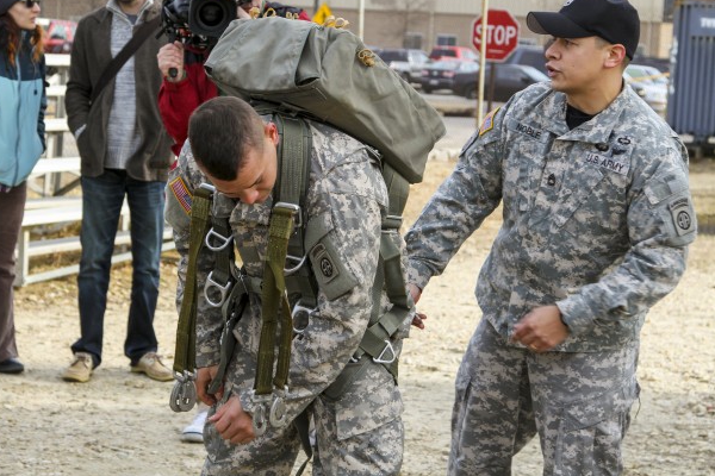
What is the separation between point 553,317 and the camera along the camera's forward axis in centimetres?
368

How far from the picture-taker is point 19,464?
5.64 metres

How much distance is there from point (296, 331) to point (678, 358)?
520 centimetres

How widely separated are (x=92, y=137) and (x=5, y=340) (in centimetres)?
126

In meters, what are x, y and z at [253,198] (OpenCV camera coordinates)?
(-0.26, -0.10, 3.27)

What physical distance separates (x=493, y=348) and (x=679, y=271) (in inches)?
25.7

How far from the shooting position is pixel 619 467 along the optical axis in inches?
153

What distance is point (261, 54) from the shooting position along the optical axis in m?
3.42

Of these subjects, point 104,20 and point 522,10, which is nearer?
point 104,20

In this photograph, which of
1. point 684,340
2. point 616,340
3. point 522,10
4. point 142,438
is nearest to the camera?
point 616,340

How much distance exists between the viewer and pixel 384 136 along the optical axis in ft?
11.5

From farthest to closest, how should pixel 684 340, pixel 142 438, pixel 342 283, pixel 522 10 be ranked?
pixel 522 10
pixel 684 340
pixel 142 438
pixel 342 283

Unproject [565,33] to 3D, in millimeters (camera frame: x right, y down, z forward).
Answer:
(612, -602, 3851)

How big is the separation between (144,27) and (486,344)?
324cm

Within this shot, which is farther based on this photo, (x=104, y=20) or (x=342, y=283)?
(x=104, y=20)

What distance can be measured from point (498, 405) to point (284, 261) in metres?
1.10

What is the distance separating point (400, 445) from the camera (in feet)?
11.9

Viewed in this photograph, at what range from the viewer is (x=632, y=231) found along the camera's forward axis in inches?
148

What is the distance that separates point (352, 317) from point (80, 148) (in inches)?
143

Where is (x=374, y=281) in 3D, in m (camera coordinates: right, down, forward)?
(0.05, 0.12, 3.61)

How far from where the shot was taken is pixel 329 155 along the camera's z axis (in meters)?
3.39

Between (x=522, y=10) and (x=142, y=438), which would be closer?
(x=142, y=438)

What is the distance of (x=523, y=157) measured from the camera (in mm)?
3970
